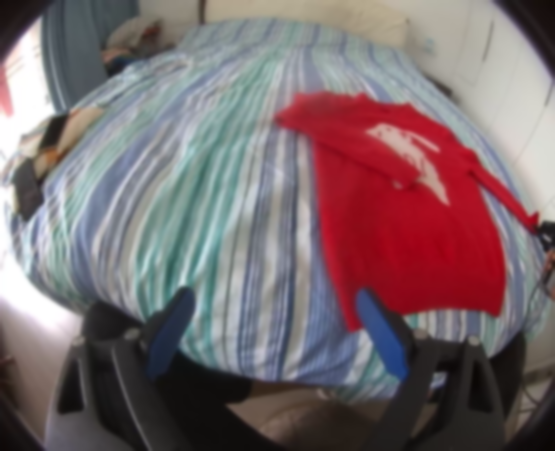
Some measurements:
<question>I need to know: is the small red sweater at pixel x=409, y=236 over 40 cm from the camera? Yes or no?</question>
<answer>no</answer>
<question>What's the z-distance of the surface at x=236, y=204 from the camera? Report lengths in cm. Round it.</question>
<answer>22</answer>
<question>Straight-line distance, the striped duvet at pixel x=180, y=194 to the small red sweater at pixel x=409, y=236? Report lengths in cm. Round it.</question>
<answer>26</answer>
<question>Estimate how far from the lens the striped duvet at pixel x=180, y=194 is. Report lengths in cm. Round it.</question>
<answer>23</answer>
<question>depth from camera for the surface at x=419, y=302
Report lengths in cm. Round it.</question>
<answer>17</answer>
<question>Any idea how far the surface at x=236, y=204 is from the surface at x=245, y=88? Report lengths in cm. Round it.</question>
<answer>35</answer>
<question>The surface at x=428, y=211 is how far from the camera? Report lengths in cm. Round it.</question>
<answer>23</answer>
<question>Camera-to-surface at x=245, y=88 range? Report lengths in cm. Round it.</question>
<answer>41</answer>
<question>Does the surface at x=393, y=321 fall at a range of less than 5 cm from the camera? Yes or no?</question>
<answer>no</answer>
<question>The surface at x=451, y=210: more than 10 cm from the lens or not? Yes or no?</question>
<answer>yes</answer>
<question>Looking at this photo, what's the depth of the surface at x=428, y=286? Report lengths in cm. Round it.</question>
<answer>17</answer>
